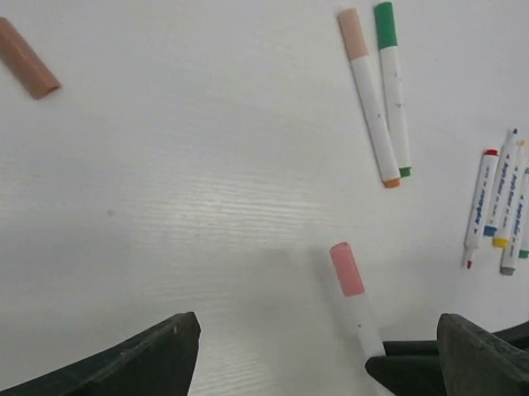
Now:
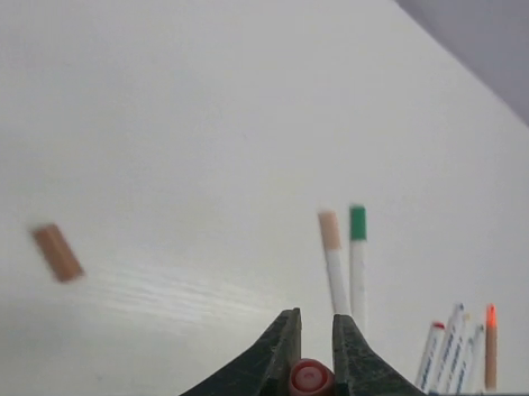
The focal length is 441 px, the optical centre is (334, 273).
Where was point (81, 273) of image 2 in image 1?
[58, 85]
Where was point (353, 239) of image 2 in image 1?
[381, 45]
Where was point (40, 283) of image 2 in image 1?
[12, 98]
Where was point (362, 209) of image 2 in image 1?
[388, 4]
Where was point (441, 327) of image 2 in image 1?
[494, 154]
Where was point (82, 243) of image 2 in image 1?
[50, 49]
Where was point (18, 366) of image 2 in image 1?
[13, 198]
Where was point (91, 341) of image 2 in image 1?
[91, 169]
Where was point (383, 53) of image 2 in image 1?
out of view
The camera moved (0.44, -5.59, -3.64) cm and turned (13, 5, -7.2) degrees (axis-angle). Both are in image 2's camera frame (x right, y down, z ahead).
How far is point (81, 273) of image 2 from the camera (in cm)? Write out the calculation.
In image 1: (58, 85)
Lens distortion: small
With the camera's turn undone = (58, 85) rotated by (-13, -5, 7.2) degrees = (45, 154)
Parallax in y = 154 - 273 = -119 px
Pixels from centre = 154 - 273 = -119 px
Depth = (focal length * move down - pixels from centre * move ahead) / parallax = (441 * (-5.59) - (-119) * (-3.64)) / (-119) = (-2465.19 - 433.16) / (-119) = -2898.35 / (-119) = 24.4 cm
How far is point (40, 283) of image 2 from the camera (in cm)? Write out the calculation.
In image 1: (12, 98)
Lens distortion: too large to triangulate
Estimated depth: about 22.6 cm
